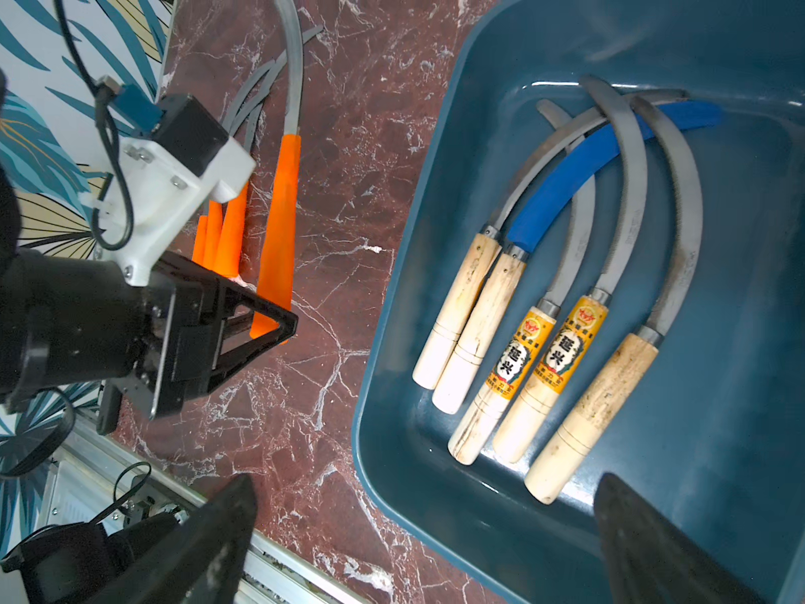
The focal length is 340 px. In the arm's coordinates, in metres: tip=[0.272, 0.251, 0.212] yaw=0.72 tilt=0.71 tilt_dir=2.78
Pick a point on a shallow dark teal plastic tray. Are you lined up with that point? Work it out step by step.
Shallow dark teal plastic tray: at (734, 437)
Spot straight below the gripper: (510, 403)
Error right in the picture ≈ 0.138 m
Error up in the picture ≈ -0.012 m
Picture right, in the arm's axes = (cos(yaw), sin(yaw)) = (cos(0.72), sin(0.72)) = (0.752, 0.659)
Picture up, in the arm's axes = (-sin(yaw), cos(yaw)) = (-0.659, 0.752)
Move = error right × picture right + error up × picture up = 0.138 × (0.752, 0.659) + (-0.012) × (-0.659, 0.752) = (0.112, 0.082) m
Goal = tip + move = (0.272, 0.251) + (0.112, 0.082) = (0.384, 0.333) m
Length of the move = √(0.112² + 0.082²) = 0.139 m
Lined up (within 0.02 m)? 0.139 ≥ 0.02, so no
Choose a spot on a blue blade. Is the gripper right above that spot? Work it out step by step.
Blue blade: at (694, 114)
Spot straight below the gripper: (510, 403)
Error right in the picture ≈ 0.132 m
Error up in the picture ≈ 0.193 m
Picture right, in the arm's axes = (cos(yaw), sin(yaw)) = (cos(0.72), sin(0.72)) = (0.752, 0.659)
Picture up, in the arm's axes = (-sin(yaw), cos(yaw)) = (-0.659, 0.752)
Move = error right × picture right + error up × picture up = 0.132 × (0.752, 0.659) + 0.193 × (-0.659, 0.752) = (-0.028, 0.232) m
Goal = tip + move = (0.272, 0.251) + (-0.028, 0.232) = (0.244, 0.483) m
Length of the move = √((-0.028)² + 0.232²) = 0.234 m
Lined up (within 0.02 m)? 0.234 ≥ 0.02, so no
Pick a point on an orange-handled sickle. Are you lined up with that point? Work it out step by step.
Orange-handled sickle: at (274, 286)
Spot straight below the gripper: (510, 403)
Error right in the picture ≈ -0.155 m
Error up in the picture ≈ 0.080 m
Picture right, in the arm's axes = (cos(yaw), sin(yaw)) = (cos(0.72), sin(0.72)) = (0.752, 0.659)
Picture up, in the arm's axes = (-sin(yaw), cos(yaw)) = (-0.659, 0.752)
Move = error right × picture right + error up × picture up = -0.155 × (0.752, 0.659) + 0.080 × (-0.659, 0.752) = (-0.169, -0.042) m
Goal = tip + move = (0.272, 0.251) + (-0.169, -0.042) = (0.103, 0.209) m
Length of the move = √((-0.169)² + (-0.042)²) = 0.174 m
Lined up (within 0.02 m)? 0.174 ≥ 0.02, so no
